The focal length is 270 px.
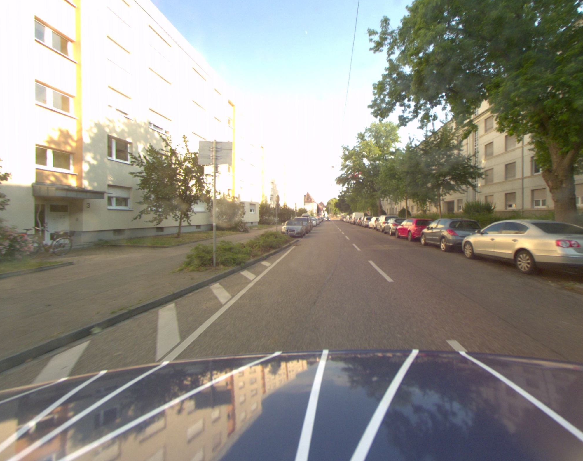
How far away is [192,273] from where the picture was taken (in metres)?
8.11

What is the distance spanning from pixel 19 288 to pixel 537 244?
12522 mm

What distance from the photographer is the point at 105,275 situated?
8342mm

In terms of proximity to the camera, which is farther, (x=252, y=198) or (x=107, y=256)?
(x=252, y=198)

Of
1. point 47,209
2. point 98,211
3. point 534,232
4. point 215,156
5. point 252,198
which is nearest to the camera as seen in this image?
point 534,232

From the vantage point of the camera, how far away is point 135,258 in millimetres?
11586

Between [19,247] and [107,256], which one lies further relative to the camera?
[107,256]

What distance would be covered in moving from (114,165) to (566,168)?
72.9 feet

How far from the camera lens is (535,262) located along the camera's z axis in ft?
19.3

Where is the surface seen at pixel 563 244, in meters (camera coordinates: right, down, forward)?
(6.23, 0.34, 5.31)

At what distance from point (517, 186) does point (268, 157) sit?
137ft

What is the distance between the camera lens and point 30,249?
31.7 ft

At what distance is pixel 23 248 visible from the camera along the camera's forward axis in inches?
378

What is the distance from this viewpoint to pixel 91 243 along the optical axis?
15.3m

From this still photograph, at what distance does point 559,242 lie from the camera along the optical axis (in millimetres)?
5414

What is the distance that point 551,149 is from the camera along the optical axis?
992cm

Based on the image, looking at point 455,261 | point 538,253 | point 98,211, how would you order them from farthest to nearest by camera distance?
point 98,211 > point 455,261 > point 538,253

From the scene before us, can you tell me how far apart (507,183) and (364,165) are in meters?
30.2

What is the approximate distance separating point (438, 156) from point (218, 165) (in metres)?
18.7

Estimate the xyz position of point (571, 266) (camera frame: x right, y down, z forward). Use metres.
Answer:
(6.17, 0.81, 5.11)

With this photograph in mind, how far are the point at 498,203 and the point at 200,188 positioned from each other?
29219 millimetres

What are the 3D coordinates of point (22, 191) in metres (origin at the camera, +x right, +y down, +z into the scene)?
(-10.71, -1.65, 12.30)

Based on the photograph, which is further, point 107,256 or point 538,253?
point 107,256
